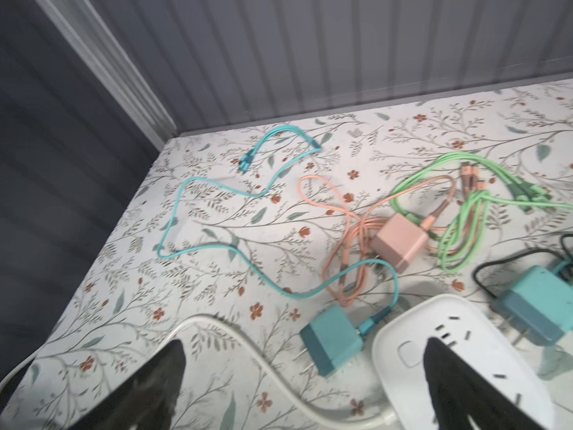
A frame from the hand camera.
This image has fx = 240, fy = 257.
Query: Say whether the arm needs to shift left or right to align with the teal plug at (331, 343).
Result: right
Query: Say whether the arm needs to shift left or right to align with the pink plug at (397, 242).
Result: right
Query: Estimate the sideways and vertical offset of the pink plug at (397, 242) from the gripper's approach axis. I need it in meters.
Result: right: 0.098, then down: 0.046
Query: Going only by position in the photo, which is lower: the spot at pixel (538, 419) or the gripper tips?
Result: the spot at pixel (538, 419)
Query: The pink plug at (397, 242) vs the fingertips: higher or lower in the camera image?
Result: higher
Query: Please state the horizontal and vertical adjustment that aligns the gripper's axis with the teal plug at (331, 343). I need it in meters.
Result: right: 0.026, then down: 0.102
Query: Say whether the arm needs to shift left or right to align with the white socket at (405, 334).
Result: right
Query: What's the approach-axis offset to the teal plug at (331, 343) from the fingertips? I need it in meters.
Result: 0.080
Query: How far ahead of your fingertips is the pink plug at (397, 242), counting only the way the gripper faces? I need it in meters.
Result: 0.144
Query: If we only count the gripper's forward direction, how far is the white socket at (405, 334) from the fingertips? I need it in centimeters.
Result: 7.4
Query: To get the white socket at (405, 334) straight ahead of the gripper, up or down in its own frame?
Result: down
